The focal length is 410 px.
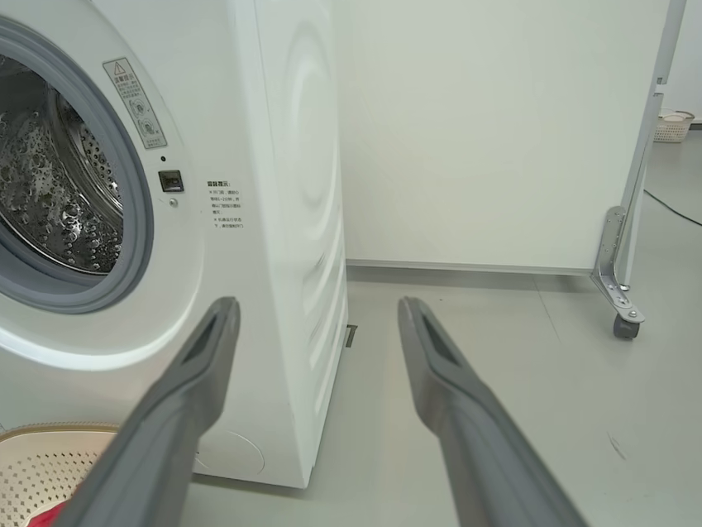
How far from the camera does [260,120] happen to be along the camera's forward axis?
0.35 metres

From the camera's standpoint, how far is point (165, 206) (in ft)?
1.26

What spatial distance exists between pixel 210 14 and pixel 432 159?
2.158 feet

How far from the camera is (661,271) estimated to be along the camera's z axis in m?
1.12

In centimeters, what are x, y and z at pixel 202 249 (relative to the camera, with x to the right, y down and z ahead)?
(-14.5, -1.5, 37.8)

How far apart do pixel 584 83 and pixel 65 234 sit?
93.9 cm

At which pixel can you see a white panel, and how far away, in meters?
(477,124), 0.860 meters

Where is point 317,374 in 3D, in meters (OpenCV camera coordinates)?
(-0.052, 0.163, 0.586)

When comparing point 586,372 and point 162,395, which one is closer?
point 162,395

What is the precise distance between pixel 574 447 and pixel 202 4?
72.7 cm

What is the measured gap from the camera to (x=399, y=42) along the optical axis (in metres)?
0.81

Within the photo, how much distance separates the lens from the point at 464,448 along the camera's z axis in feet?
0.23

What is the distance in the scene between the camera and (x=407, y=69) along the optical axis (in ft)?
2.71

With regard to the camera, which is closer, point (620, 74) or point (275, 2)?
point (275, 2)

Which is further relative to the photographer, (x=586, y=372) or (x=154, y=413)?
(x=586, y=372)

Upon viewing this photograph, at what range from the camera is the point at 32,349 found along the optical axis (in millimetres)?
479

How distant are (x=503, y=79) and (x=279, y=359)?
0.69 m

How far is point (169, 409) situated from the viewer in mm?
67
